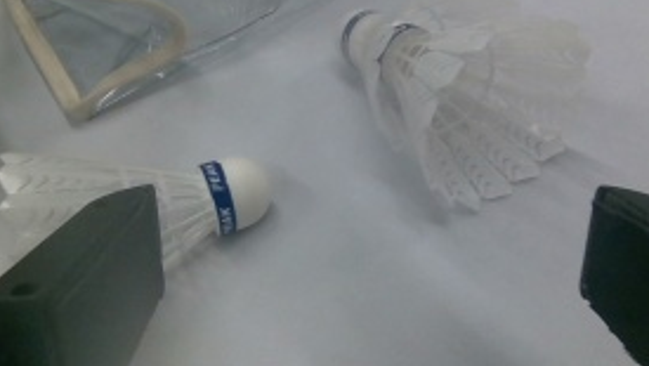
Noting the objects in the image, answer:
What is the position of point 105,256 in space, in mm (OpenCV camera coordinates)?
(-32, 11, 74)

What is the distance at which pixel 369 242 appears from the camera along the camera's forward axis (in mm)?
173

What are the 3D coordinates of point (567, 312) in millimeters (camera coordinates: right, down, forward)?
(69, 37, 145)

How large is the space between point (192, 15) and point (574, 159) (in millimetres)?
218

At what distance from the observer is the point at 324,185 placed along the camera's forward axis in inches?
7.59

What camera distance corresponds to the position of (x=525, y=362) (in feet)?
0.455

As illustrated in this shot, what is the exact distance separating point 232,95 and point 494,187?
0.126 meters

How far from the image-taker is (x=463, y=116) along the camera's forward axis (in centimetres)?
19.9

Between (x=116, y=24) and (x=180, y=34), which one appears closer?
(x=180, y=34)

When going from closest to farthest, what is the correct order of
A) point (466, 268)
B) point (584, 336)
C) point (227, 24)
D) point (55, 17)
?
1. point (584, 336)
2. point (466, 268)
3. point (227, 24)
4. point (55, 17)

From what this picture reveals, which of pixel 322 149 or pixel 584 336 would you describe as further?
pixel 322 149

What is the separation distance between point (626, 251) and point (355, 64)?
5.85 inches

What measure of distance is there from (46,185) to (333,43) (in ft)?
0.493

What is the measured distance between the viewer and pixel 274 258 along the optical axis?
17.7 centimetres

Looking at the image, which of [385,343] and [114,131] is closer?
[385,343]

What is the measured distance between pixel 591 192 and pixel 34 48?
28.6 cm

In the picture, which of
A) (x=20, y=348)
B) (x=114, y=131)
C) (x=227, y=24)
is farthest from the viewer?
(x=227, y=24)

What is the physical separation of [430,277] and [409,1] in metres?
0.157

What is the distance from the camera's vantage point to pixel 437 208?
6.92 inches

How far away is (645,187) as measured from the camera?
16.4cm

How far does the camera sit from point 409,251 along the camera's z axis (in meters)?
0.168

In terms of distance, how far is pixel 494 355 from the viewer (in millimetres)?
141

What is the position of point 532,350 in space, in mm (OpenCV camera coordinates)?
(57, 46, 140)
